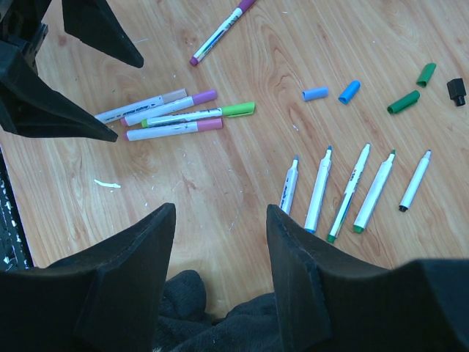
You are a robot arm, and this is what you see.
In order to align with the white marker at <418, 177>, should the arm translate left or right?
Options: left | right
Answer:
right
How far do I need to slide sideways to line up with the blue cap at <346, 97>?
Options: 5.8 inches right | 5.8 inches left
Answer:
5.8 inches right
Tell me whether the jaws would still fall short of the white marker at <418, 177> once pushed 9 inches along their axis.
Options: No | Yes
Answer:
No
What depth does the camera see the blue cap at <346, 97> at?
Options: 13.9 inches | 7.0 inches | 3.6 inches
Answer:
13.9 inches
